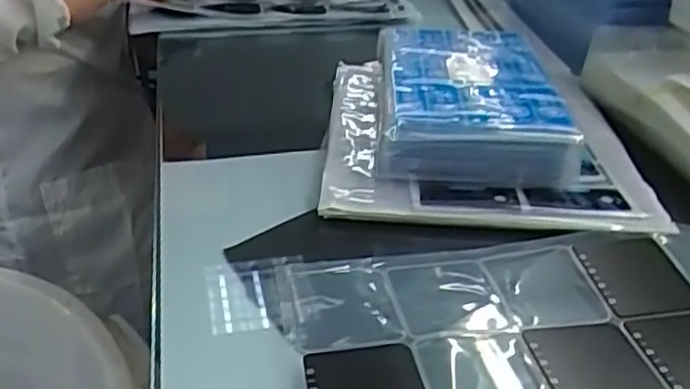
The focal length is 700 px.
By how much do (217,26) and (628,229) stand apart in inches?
19.09

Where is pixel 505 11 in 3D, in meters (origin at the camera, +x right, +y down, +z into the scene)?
(0.200, -0.229, 0.877)

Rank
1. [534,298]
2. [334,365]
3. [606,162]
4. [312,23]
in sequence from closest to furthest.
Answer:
[334,365] → [534,298] → [606,162] → [312,23]

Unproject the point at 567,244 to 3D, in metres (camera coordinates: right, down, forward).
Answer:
(0.125, 0.028, 0.395)

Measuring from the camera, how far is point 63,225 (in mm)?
840

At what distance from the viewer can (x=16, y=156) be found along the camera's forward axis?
2.632ft

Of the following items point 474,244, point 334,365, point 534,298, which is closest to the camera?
point 334,365

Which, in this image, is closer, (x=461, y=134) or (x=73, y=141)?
(x=461, y=134)

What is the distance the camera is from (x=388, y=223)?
41.7 centimetres

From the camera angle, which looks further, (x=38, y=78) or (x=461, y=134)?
(x=38, y=78)

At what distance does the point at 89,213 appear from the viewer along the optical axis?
33.26 inches

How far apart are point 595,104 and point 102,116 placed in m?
0.58

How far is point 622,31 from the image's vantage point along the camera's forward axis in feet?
1.84

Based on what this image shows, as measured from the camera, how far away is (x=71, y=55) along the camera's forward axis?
32.73 inches

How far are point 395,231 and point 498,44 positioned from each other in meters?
0.23

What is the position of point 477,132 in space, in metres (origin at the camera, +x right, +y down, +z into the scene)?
(0.079, -0.037, 0.421)

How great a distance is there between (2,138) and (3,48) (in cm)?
15.0

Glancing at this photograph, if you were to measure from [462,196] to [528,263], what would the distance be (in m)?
0.06

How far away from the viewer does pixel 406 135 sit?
42.3cm

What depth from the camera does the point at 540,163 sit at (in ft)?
1.39

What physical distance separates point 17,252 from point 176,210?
401 millimetres

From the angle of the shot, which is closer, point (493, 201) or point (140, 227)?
point (493, 201)

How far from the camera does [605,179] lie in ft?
1.46
